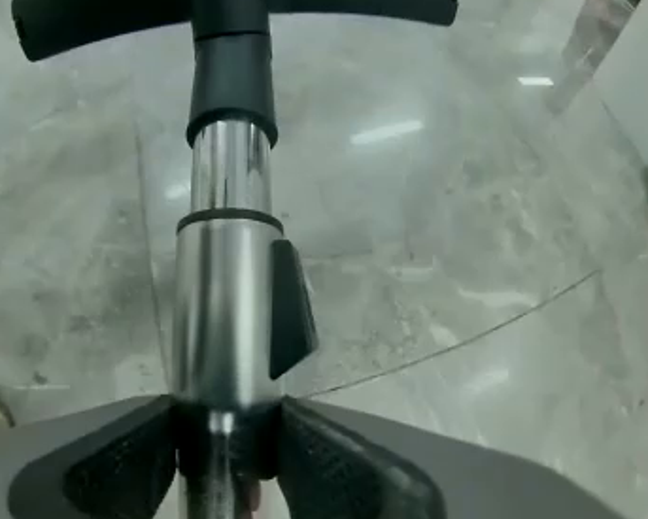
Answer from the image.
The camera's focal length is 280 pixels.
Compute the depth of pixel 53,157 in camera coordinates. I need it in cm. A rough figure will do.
23 centimetres
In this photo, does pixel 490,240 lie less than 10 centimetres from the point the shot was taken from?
No
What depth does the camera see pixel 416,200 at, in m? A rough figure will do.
0.26 metres
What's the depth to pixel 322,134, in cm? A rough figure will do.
27 centimetres
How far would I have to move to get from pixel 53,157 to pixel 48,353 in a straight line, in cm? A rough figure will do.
24 centimetres
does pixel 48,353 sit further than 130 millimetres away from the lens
Yes
